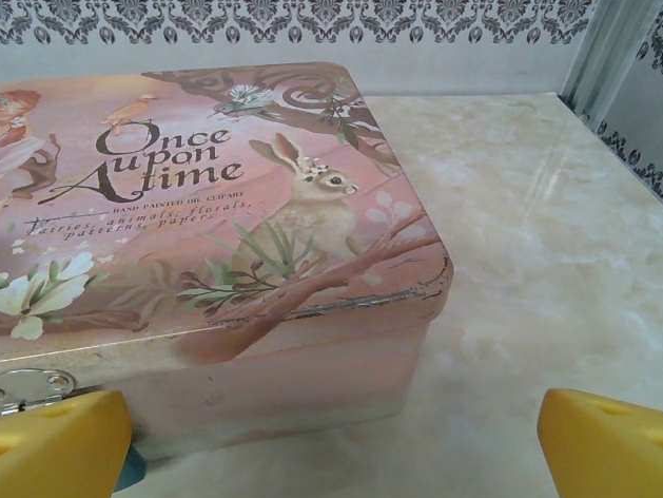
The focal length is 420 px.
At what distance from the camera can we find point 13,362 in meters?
0.10

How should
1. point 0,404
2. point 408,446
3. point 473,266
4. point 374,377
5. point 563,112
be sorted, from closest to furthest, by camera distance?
point 0,404 → point 374,377 → point 408,446 → point 473,266 → point 563,112

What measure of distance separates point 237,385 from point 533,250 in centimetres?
20.3

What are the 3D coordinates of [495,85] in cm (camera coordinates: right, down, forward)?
(17.7, -17.5, 44.5)

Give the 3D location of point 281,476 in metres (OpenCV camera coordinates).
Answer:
(-0.020, 0.090, 0.162)

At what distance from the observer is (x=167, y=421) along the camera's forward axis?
0.469 ft

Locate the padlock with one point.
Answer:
(129, 472)

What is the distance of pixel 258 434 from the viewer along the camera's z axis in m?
0.17

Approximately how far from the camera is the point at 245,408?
0.15 m

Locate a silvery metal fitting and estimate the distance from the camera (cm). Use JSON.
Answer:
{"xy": [34, 386], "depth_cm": 11.0}

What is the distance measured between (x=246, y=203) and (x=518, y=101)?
356 millimetres

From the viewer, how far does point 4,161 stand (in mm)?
165

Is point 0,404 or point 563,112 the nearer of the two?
point 0,404

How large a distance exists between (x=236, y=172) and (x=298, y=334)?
0.241 feet

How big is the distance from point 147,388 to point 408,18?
0.41 m

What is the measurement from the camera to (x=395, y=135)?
351 millimetres

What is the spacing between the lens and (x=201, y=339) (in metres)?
0.11

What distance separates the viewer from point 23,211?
144 mm

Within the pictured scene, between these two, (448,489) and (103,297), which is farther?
(448,489)
